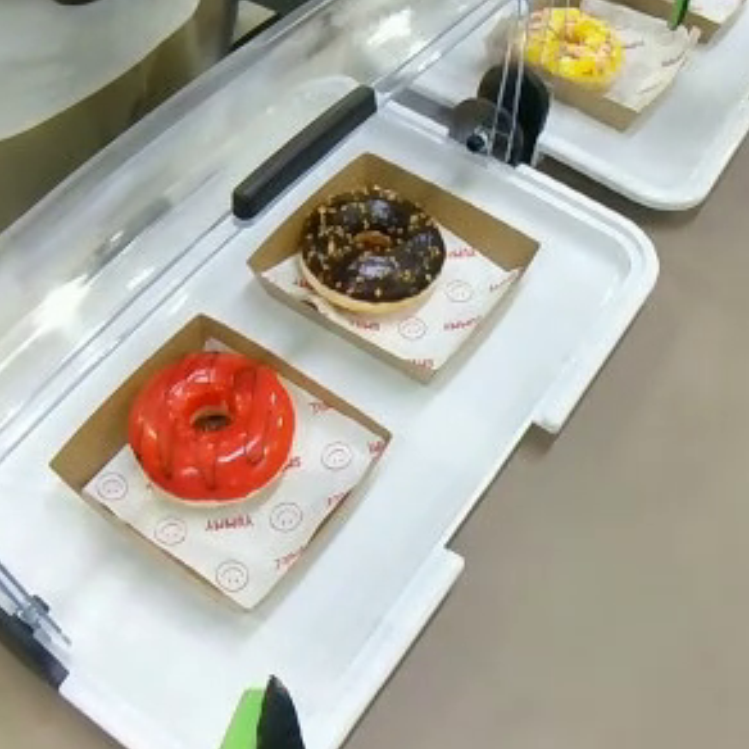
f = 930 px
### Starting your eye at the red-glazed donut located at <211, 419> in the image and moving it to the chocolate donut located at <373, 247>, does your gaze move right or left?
Right

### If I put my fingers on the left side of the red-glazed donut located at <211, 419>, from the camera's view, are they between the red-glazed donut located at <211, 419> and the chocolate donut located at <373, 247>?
No

